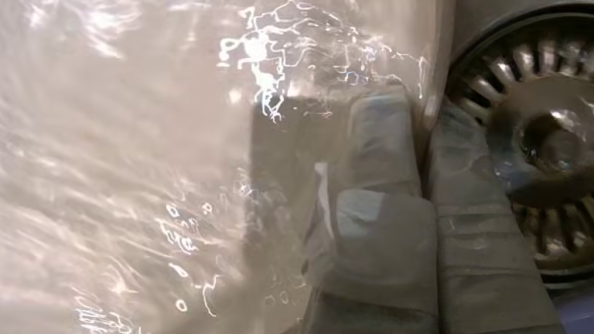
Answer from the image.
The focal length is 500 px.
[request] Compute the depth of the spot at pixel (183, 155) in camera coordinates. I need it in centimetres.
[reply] Estimated at 16.3 cm.
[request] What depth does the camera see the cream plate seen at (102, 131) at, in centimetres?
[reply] I'd say 16.7 cm.
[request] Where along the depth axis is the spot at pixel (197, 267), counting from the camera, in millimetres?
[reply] 164 mm.
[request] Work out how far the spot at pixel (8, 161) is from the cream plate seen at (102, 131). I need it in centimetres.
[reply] My estimate is 3.1 cm.
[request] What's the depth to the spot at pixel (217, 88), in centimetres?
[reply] It's about 15.6 cm away.
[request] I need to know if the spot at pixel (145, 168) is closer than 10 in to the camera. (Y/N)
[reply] Y
